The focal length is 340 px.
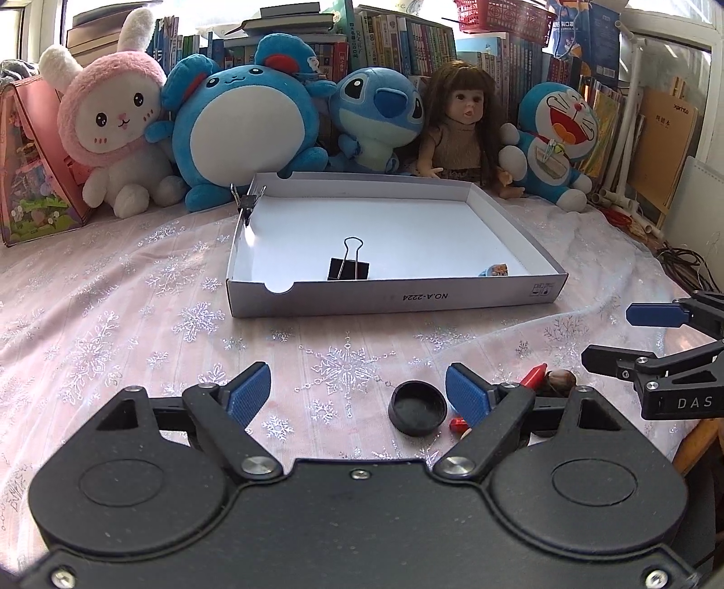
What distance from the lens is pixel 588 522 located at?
3.6 cm

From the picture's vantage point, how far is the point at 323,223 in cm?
36.5

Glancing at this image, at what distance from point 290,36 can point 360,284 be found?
0.373m

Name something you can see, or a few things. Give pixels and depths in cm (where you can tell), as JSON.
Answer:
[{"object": "pink toy box", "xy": [32, 159]}, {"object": "shallow white cardboard box", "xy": [394, 301], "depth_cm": 25.2}, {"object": "brown nut", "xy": [561, 378], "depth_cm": 19.7}, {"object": "doll", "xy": [457, 123], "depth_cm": 47.1}, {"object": "black round cap", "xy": [419, 408], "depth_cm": 18.4}, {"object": "black binder clip", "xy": [347, 267], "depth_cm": 28.4}]

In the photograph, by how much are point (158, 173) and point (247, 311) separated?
31.0 centimetres

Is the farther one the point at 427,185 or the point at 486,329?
the point at 427,185

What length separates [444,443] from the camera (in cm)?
17.3

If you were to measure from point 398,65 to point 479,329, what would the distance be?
0.524 m

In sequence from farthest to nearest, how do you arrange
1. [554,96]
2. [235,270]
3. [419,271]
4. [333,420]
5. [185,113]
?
[554,96] > [185,113] > [419,271] > [235,270] > [333,420]

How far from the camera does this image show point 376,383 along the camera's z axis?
0.671 ft

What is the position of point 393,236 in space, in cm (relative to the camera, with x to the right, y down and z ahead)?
(3.6, -5.2, 36.0)

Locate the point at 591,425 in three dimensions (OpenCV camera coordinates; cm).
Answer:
(6.7, 4.1, 7.5)

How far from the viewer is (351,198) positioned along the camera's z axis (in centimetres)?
42.7

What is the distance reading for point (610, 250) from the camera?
1.358ft

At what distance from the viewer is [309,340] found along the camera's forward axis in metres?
0.230

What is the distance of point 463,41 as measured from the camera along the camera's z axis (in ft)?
1.877

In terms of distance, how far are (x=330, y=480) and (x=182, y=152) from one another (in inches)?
16.76

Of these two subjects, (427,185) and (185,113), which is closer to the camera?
(185,113)
